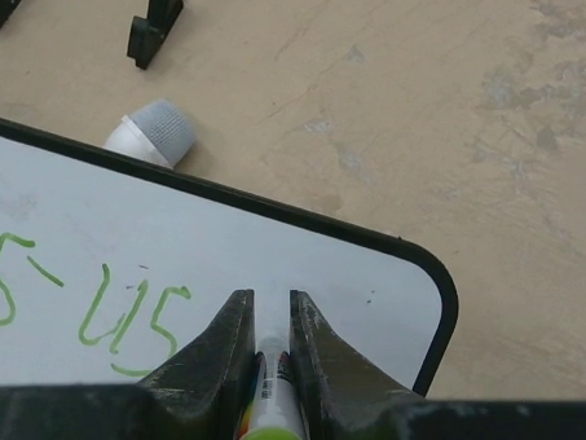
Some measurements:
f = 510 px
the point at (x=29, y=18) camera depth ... 44.2 cm
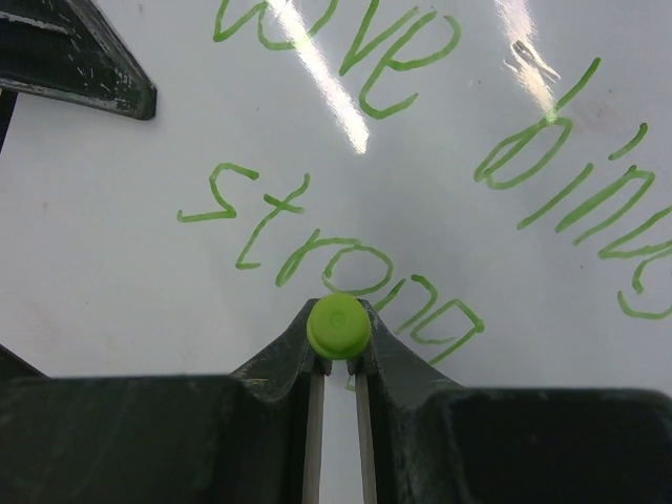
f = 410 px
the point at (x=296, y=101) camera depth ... 14.8 cm
